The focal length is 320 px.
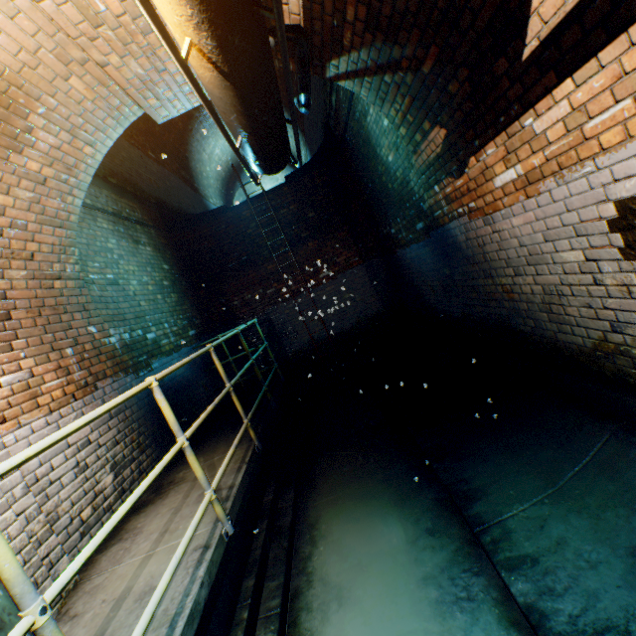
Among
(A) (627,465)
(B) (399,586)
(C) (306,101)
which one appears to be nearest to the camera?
(A) (627,465)

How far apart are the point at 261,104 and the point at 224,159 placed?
15070mm

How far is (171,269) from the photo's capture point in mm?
6945

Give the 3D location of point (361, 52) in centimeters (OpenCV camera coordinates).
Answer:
(39, -240, 288)

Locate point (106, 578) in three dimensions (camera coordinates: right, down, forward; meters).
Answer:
(-1.60, 1.97, 2.40)

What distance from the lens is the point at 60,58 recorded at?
2512mm

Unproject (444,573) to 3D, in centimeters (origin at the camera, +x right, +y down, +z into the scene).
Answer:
(95, 192, 238)

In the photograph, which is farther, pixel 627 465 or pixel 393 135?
pixel 393 135

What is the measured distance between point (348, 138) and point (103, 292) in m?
5.34

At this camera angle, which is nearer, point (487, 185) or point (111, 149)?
point (487, 185)

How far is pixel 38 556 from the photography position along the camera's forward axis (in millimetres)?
2287

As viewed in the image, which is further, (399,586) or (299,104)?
(299,104)

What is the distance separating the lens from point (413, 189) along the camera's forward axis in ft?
14.8

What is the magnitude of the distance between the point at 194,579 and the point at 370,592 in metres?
1.38

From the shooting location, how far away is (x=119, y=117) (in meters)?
3.34

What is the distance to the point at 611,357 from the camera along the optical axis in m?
2.39

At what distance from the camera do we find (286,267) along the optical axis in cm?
821

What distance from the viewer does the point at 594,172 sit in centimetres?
188

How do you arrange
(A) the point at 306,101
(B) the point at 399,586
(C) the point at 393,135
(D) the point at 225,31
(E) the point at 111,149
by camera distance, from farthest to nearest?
(E) the point at 111,149, (C) the point at 393,135, (A) the point at 306,101, (B) the point at 399,586, (D) the point at 225,31

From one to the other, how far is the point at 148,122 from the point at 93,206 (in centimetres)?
570

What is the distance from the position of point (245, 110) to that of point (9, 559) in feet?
8.13

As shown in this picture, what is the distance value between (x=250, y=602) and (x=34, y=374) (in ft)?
9.10

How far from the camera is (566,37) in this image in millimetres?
1650
